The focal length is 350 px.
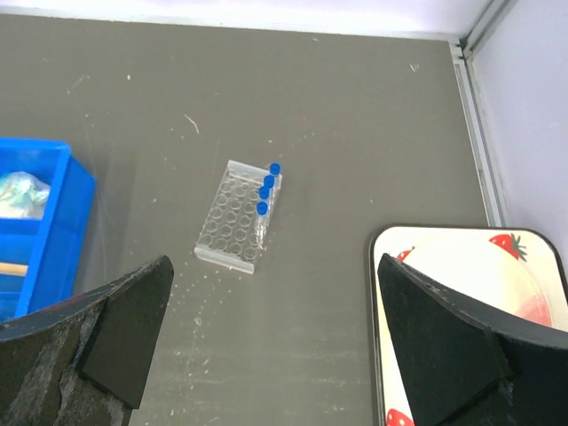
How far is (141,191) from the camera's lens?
1.584 feet

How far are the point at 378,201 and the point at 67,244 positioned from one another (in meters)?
0.409

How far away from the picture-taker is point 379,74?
1.923 ft

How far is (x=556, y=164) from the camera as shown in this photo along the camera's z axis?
0.474 m

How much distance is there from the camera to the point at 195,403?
395 mm

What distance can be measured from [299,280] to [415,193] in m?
0.218

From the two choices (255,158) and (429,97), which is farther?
(429,97)

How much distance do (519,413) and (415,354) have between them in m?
0.044

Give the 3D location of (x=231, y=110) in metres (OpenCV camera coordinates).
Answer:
(-0.082, -0.164, 0.540)

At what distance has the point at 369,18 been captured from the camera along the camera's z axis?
24.15 inches

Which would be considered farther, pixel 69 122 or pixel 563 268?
pixel 69 122

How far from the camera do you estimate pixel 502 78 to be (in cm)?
57.6

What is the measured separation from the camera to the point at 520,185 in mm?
538

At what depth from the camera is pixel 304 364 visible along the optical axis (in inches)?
16.44

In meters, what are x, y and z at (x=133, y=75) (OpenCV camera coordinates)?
(-0.240, -0.224, 0.551)

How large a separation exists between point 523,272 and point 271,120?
41.7 centimetres
